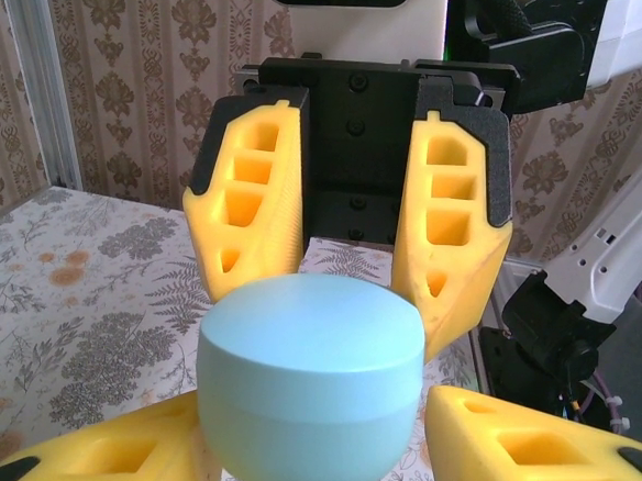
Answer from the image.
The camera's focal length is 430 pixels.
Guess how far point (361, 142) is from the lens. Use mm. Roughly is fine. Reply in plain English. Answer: Roughly 147 millimetres from the viewpoint.
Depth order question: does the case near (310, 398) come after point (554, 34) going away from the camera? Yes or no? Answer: no
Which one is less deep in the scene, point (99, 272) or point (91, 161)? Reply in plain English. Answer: It's point (99, 272).
